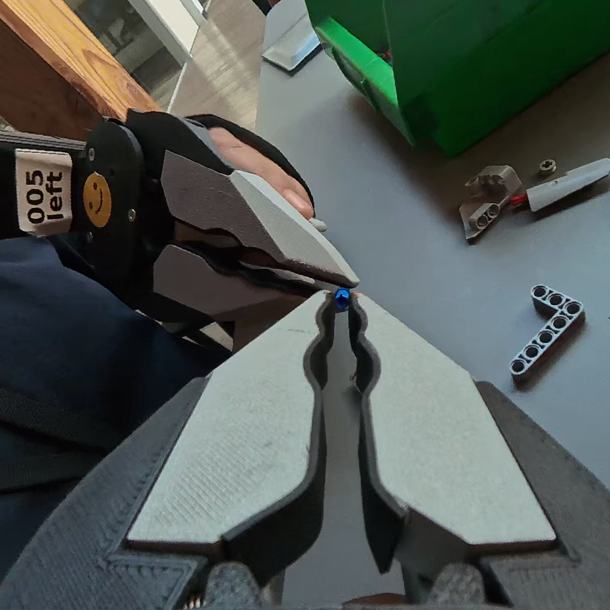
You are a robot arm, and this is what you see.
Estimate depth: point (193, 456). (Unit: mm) About 78 mm from the camera.
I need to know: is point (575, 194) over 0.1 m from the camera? Yes.
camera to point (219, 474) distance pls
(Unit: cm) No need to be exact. Estimated at 7 cm.
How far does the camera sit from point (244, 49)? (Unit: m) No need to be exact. That's 3.69 m.
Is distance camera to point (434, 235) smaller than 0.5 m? Yes.
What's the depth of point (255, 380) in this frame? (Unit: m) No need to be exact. Close to 0.10 m.
